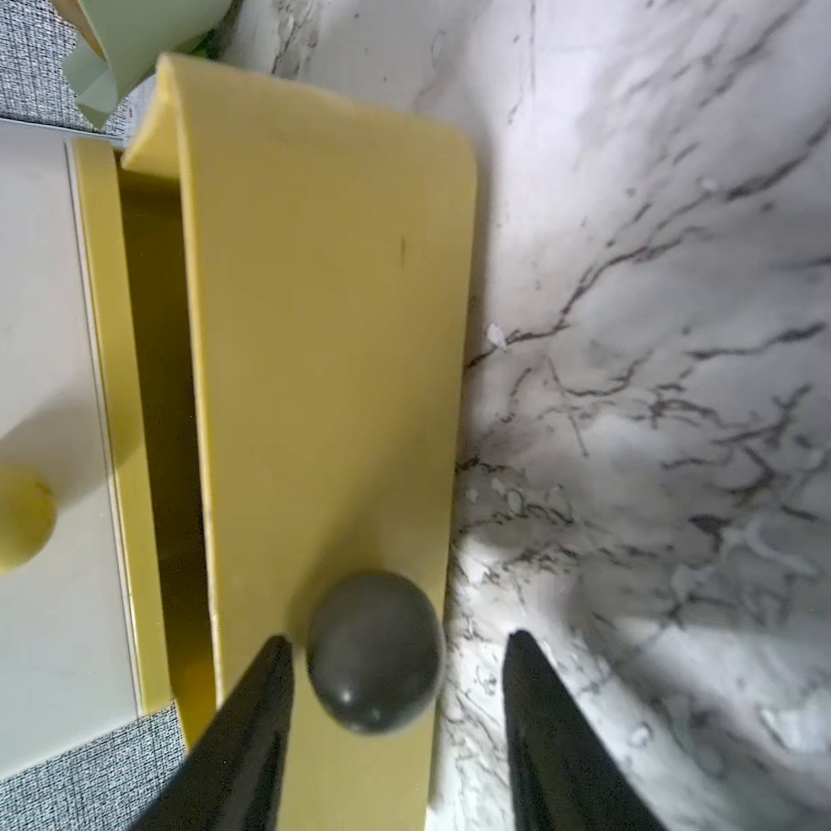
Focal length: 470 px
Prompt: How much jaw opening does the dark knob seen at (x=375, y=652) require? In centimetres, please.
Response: The dark knob seen at (x=375, y=652) is roughly 2.6cm across.

